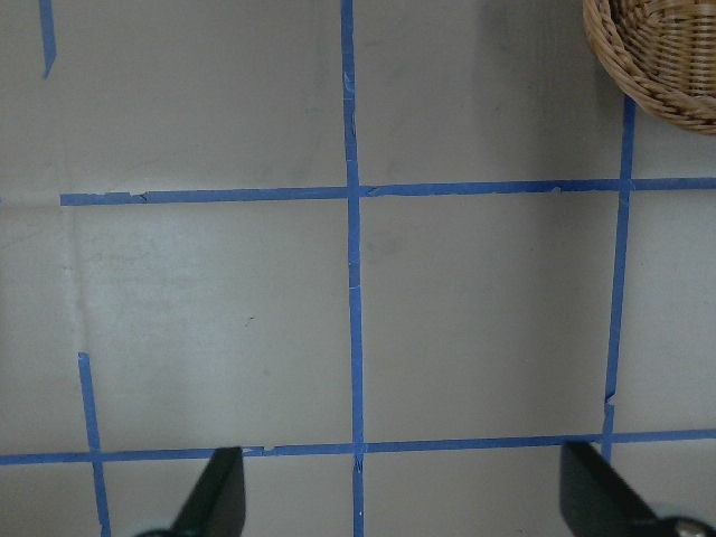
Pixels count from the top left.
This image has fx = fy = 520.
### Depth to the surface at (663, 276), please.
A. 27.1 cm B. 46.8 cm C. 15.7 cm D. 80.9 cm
B. 46.8 cm

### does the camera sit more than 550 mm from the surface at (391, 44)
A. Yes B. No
B. No

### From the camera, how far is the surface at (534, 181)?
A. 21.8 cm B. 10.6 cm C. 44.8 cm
C. 44.8 cm

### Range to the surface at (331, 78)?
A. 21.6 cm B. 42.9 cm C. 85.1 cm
B. 42.9 cm

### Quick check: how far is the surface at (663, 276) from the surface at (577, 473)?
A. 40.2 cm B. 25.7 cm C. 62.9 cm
A. 40.2 cm

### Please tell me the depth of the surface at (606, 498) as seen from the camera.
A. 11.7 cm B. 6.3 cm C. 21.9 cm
A. 11.7 cm

